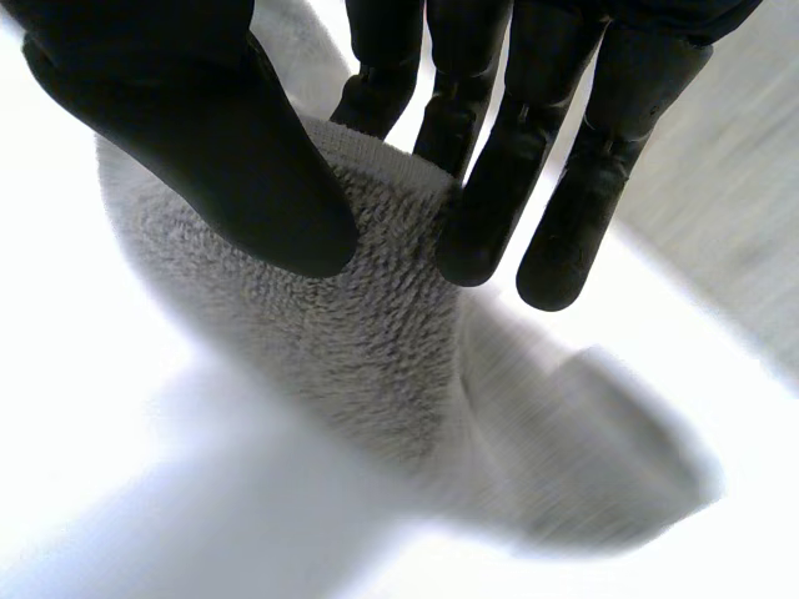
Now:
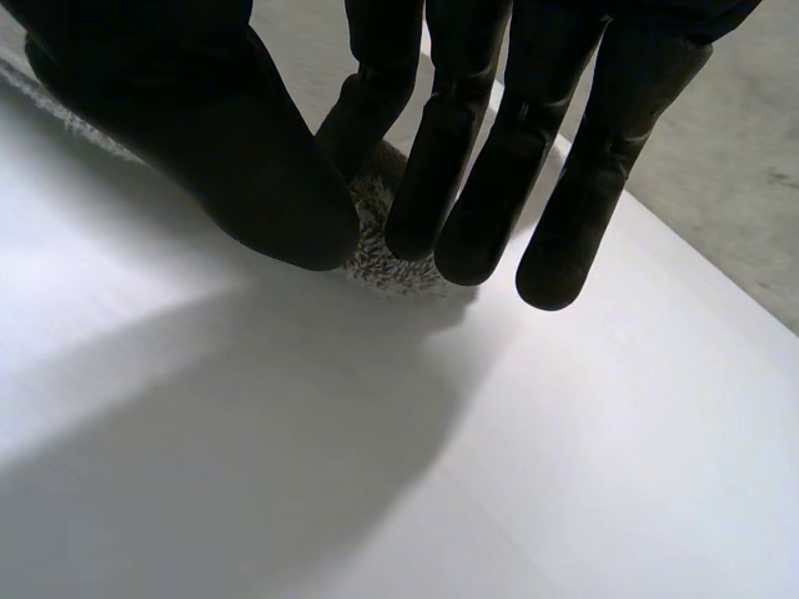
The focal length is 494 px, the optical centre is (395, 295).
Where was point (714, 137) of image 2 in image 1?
out of view
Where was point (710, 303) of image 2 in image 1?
out of view
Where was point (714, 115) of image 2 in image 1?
out of view
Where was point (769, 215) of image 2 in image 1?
out of view
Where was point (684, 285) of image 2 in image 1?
out of view
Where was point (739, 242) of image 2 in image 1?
out of view
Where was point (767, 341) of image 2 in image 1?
out of view
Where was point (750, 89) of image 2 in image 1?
out of view
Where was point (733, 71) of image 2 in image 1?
out of view
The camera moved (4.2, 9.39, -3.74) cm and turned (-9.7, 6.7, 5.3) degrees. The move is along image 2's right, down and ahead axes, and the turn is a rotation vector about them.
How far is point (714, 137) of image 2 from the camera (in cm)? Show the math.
Same point in image 1: out of view, so can't triangulate
Depth ≈ 53.9 cm
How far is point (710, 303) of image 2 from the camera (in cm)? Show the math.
Same point in image 1: out of view, so can't triangulate
Depth ≈ 49.0 cm
